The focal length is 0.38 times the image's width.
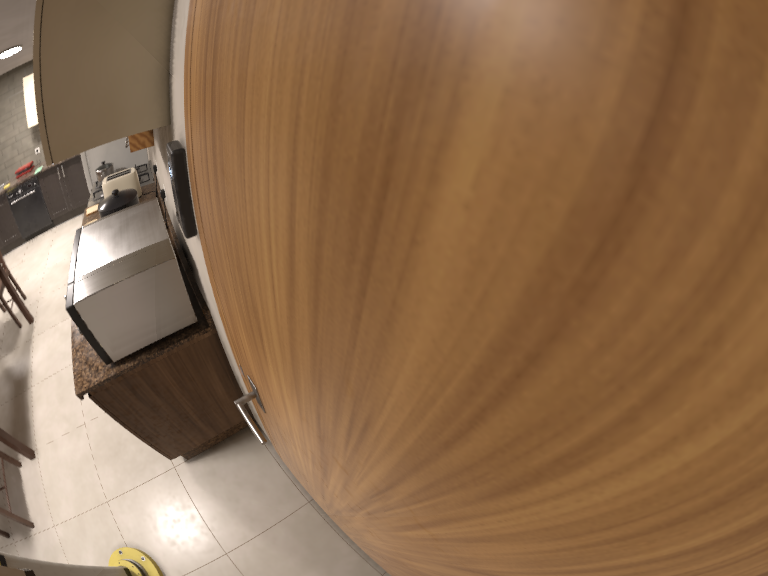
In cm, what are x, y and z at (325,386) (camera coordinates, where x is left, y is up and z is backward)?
(4.6, -7.8, -22.0)

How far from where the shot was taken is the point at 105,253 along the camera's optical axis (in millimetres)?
615

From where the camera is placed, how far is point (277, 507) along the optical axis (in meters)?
1.140

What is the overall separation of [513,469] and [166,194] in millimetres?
1492

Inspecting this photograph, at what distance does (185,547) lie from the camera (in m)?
0.806

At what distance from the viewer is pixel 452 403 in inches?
4.50

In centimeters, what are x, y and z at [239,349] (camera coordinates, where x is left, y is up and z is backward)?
(29.5, -12.6, -53.7)

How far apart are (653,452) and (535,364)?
0.176 ft

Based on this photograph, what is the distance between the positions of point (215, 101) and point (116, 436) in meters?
2.041

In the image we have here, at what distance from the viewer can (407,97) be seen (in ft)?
0.246

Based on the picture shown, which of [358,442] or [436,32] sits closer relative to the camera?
[436,32]

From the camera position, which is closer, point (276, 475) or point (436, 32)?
point (436, 32)

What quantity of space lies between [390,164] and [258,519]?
5.544 feet

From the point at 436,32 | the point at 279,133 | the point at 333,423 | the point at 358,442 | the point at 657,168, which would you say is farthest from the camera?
the point at 333,423

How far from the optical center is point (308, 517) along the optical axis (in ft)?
3.738

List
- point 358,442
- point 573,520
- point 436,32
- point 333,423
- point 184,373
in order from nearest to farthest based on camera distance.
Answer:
1. point 436,32
2. point 573,520
3. point 358,442
4. point 333,423
5. point 184,373

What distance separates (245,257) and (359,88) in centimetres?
20.9

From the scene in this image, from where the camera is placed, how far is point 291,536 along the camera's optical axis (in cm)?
103.9

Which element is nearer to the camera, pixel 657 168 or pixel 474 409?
pixel 657 168

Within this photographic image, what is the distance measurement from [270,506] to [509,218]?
66.34 inches

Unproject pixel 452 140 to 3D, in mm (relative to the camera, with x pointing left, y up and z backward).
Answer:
(-19, 41, -72)

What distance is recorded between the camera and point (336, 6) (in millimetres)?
74

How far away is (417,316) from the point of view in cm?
11.0
